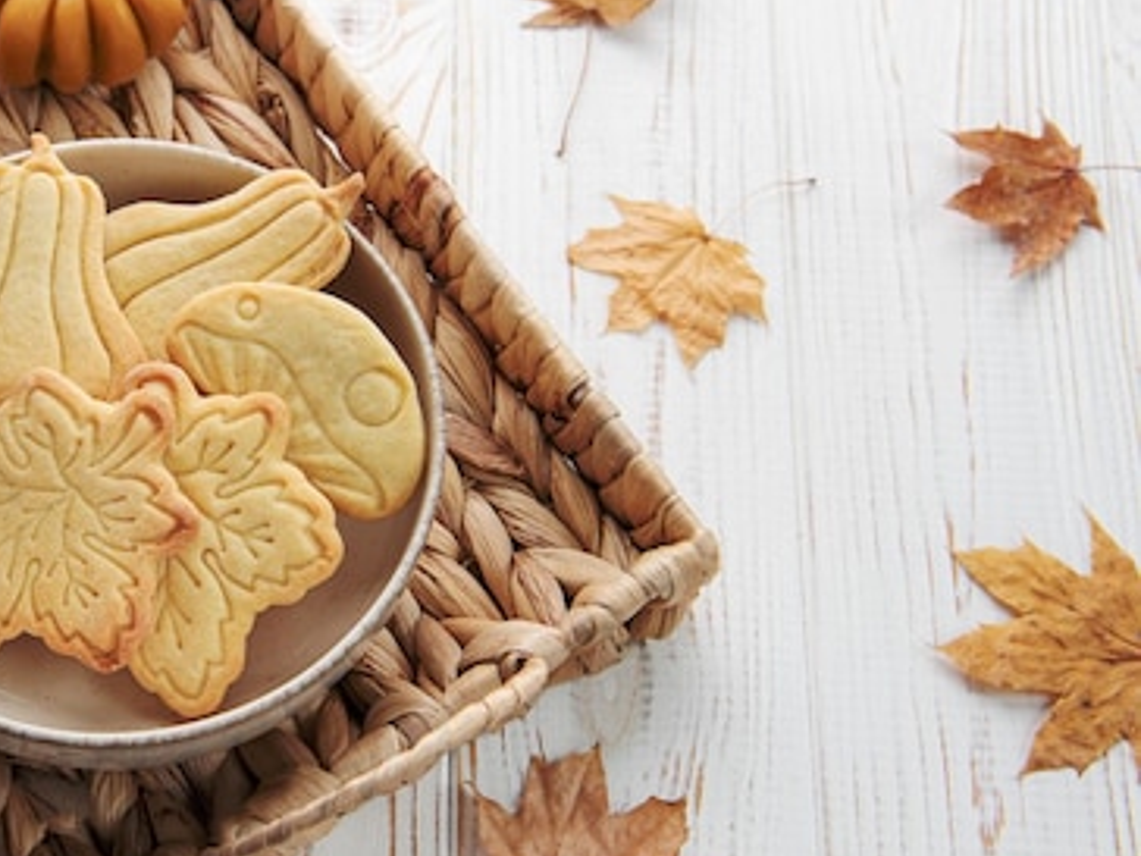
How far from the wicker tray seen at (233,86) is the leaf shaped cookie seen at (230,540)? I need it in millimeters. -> approximately 162mm
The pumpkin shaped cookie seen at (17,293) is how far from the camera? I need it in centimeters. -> approximately 77.5cm
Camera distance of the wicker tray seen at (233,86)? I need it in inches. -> approximately 34.2in
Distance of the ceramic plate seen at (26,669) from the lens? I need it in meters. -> approximately 0.775m
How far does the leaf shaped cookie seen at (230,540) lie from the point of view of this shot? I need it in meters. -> approximately 0.758m
